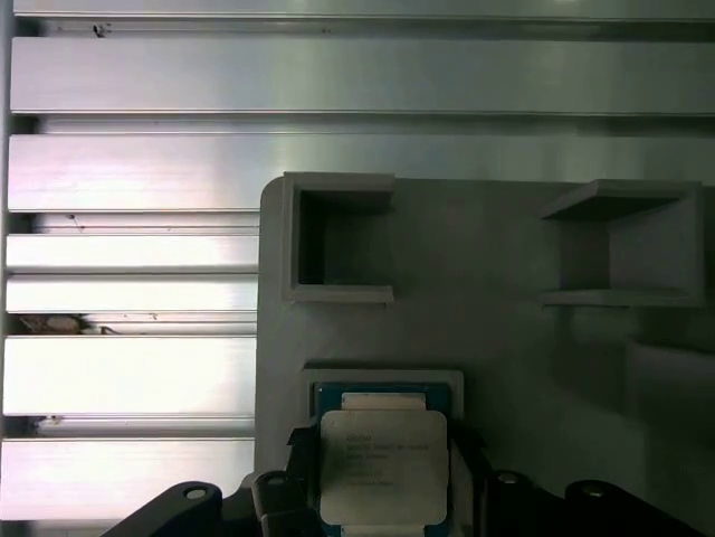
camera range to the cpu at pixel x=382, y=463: 0.143m.
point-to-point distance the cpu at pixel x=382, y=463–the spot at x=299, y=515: 0.055m.
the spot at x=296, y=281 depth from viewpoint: 0.130m.
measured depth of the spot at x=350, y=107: 0.177m.
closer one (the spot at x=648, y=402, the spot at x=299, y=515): The spot at x=299, y=515.
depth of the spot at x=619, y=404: 0.167m.
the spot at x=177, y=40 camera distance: 0.176m.
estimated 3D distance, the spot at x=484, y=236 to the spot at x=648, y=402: 0.084m.
